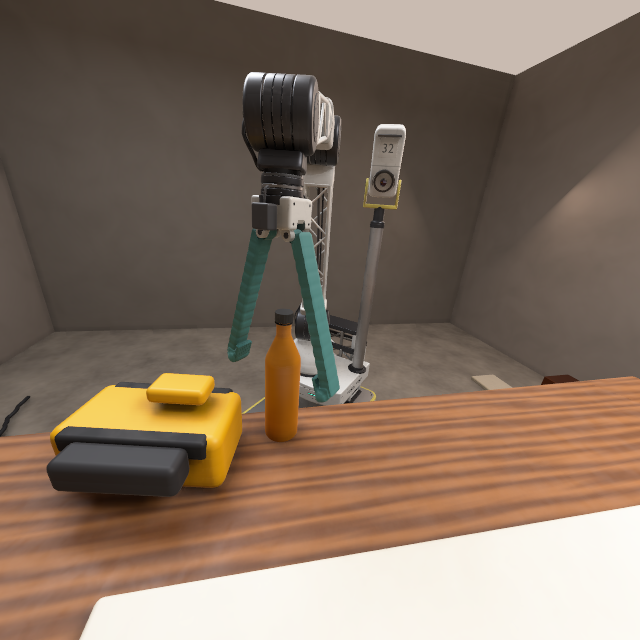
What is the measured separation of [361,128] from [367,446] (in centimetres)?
292.5

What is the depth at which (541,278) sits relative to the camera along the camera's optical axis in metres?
2.508

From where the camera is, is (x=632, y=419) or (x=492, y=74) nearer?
(x=632, y=419)

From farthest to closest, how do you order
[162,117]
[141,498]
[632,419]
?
[162,117] > [632,419] > [141,498]

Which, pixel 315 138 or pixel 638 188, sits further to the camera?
pixel 638 188

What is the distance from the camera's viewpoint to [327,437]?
1.921 ft

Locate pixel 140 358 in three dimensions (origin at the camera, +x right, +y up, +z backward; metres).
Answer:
(-1.530, -0.328, -2.295)

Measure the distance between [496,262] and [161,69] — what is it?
3562 mm

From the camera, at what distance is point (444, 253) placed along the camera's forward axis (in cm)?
328.4

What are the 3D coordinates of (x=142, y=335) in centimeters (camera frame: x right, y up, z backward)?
(-177.3, -15.5, -269.0)

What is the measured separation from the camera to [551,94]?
2.398 meters

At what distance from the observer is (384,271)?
3191mm

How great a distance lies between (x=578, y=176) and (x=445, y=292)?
1604mm

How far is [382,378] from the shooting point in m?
2.278

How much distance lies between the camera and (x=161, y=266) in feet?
8.631

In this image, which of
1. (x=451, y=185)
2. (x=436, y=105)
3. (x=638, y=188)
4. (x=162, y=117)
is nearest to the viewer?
(x=638, y=188)

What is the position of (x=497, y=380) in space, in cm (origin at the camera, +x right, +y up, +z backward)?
(152.6, -52.0, -231.6)

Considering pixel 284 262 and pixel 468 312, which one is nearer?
pixel 284 262

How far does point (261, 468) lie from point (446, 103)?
3525 millimetres

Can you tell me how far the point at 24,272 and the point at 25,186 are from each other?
700mm

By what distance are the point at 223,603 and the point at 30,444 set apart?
0.496 metres

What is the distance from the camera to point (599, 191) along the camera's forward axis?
2.079 m

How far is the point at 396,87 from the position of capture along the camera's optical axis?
2.522 metres
